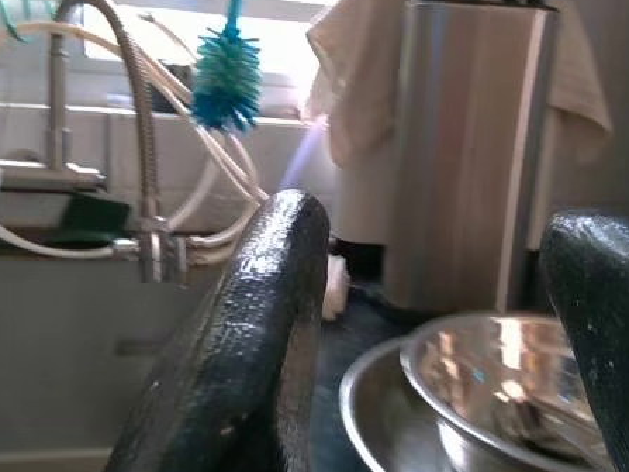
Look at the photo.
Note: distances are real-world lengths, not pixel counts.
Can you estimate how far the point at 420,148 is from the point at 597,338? about 0.341 m
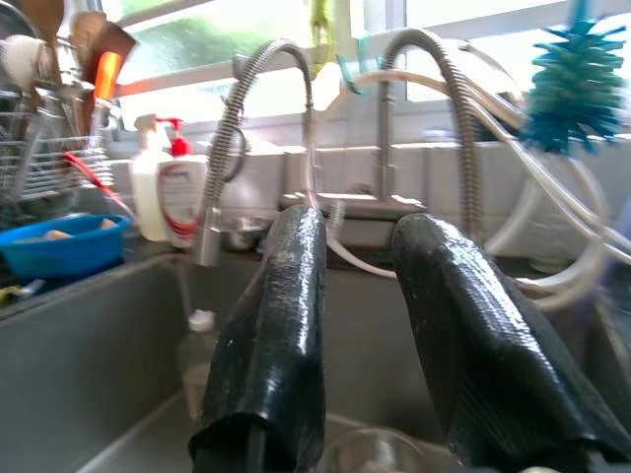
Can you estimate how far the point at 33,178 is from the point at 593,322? about 0.717 m
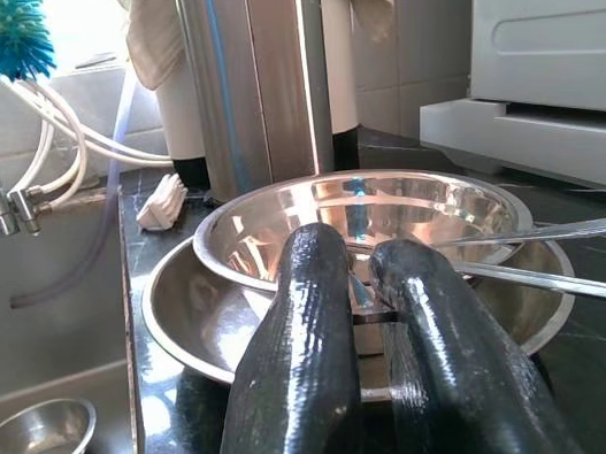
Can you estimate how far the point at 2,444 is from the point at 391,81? about 0.667 m
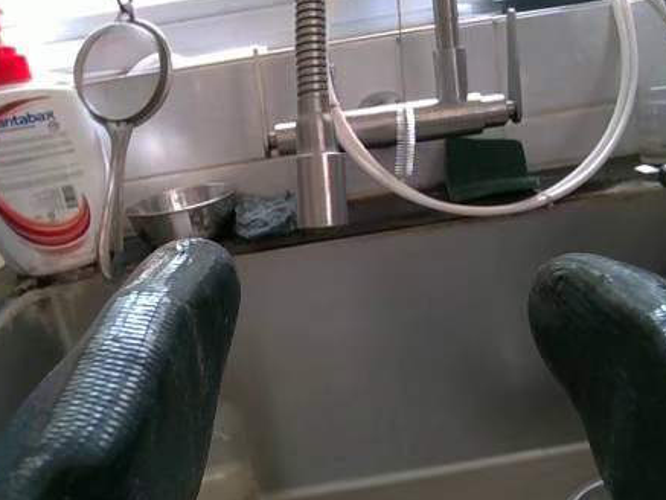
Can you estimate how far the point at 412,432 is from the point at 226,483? about 0.157 m
